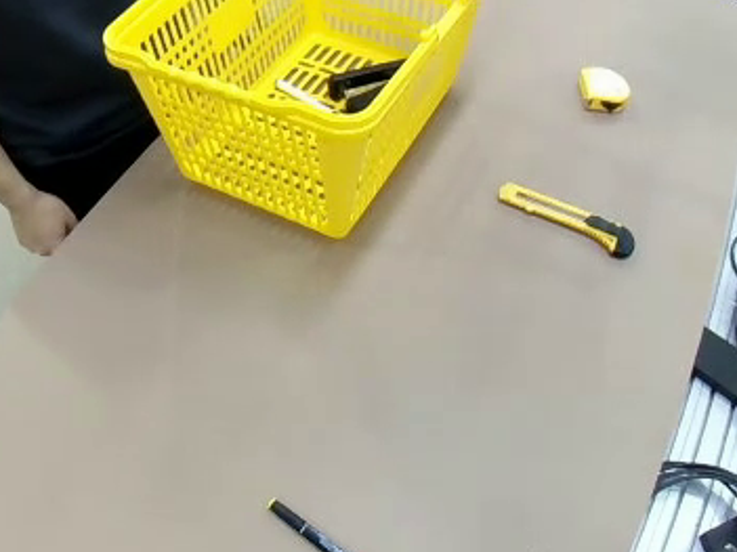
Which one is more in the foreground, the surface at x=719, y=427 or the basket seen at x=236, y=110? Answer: The basket seen at x=236, y=110
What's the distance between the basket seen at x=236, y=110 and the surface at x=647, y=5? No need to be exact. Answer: 71 centimetres
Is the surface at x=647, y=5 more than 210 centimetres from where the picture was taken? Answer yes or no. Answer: No
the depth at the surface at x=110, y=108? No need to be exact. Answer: 92 centimetres
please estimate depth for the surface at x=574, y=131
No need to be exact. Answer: 83 centimetres
